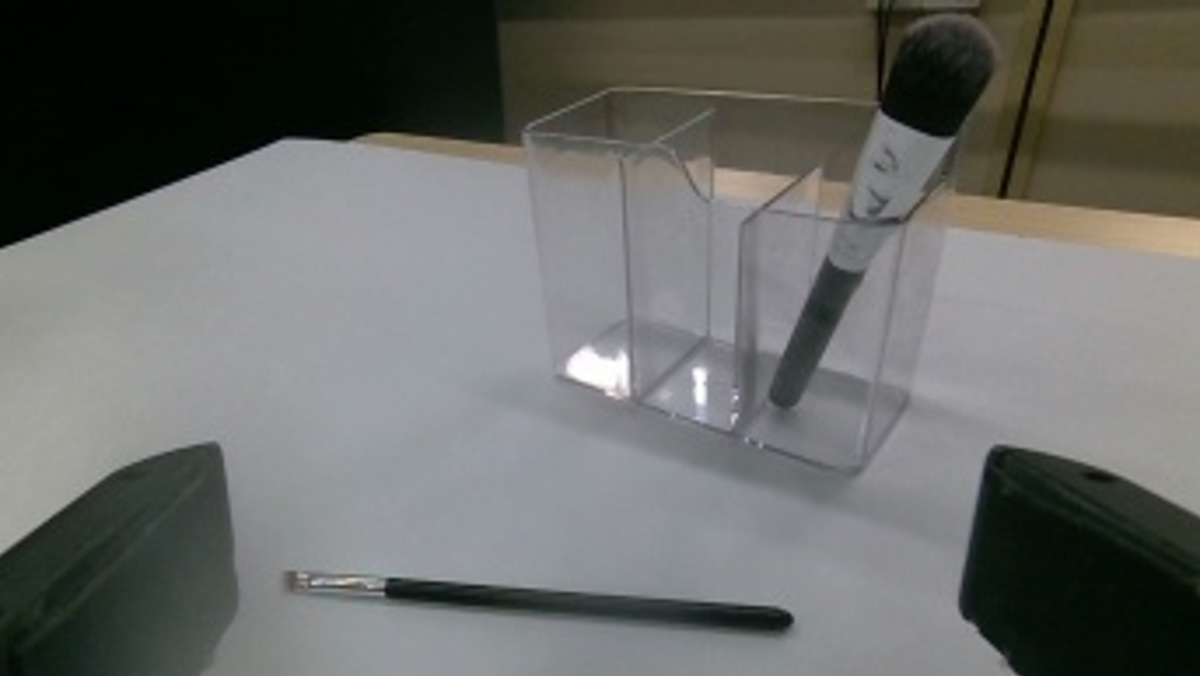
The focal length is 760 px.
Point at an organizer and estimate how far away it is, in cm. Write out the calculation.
Position in the image: (690, 194)
Endpoints: (536, 217), (929, 303)
Size in pixels = √((929 - 536)² + (303 - 217)²) = 402 px
True size ≈ 13.1 cm
Depth = focal length · true size / size in pixels = 760 · 13.1 / 402 = 24.8 cm
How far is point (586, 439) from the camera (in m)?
0.278
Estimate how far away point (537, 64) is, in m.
1.680
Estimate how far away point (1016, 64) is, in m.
1.208
